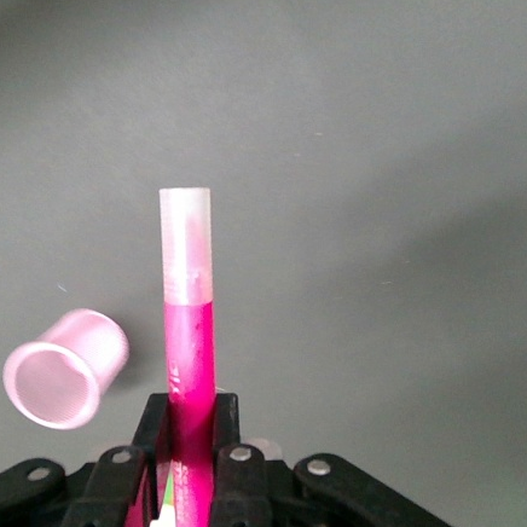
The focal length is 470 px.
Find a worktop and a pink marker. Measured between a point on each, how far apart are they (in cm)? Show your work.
Worktop: pixel (413, 151), depth ≈ 43.3 cm
Pink marker: pixel (190, 334), depth ≈ 14.1 cm
Offset in the image plane ≈ 22.5 cm
Depth offset = 43.3 − 14.1 = 29.2 cm
Straight-line distance = √(offset in the image plane² + depth offset²) = √(22.5² + 29.2²) = 36.9 cm
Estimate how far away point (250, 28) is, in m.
0.42
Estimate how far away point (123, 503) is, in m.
0.10
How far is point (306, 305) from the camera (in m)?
0.49
